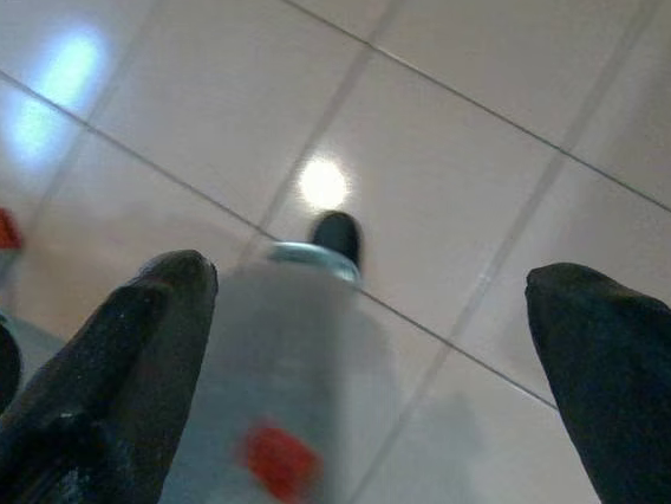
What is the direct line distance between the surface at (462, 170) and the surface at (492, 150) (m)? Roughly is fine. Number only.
0.04
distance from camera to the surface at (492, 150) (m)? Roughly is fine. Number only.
0.61
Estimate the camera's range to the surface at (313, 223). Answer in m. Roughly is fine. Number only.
0.62
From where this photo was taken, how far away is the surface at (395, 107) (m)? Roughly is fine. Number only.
0.62
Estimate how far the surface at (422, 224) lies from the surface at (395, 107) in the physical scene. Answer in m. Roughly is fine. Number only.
0.15
